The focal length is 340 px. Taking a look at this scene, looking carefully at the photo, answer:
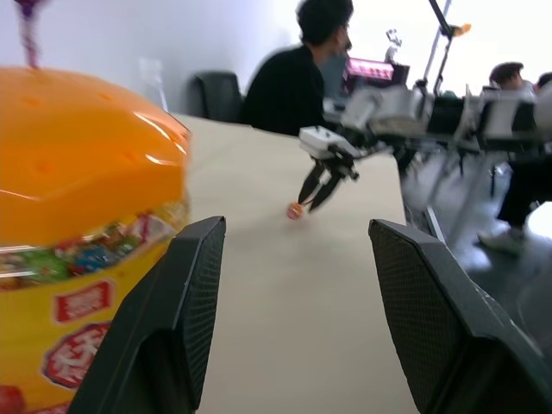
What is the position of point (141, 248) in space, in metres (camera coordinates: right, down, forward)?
(-0.055, 0.017, 0.138)

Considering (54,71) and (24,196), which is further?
(54,71)

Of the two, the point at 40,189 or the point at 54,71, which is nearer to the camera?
the point at 40,189

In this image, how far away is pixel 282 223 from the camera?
498 mm

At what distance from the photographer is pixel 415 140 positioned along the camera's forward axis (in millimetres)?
407

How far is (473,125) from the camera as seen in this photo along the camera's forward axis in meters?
0.38

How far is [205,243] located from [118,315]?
23mm

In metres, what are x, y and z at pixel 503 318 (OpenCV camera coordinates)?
(0.040, 0.019, 0.059)

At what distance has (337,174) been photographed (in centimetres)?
45.5

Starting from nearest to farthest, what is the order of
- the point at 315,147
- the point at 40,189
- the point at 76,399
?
the point at 76,399
the point at 40,189
the point at 315,147

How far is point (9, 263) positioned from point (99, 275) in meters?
0.03

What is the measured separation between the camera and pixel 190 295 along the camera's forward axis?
0.06m

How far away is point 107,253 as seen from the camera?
127 mm

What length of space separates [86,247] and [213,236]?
61mm

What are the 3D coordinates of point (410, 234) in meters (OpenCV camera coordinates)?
(0.033, 0.006, 0.083)

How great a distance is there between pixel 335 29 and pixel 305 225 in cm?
93.0

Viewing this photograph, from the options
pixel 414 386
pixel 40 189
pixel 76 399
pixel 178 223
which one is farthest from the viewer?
pixel 178 223

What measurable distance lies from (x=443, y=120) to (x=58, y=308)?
1.319 feet

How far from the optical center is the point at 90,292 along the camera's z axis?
0.425ft

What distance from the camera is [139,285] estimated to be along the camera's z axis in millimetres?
67

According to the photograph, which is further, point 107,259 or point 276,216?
point 276,216

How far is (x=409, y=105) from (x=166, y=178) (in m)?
0.34

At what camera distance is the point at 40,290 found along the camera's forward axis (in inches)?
4.69
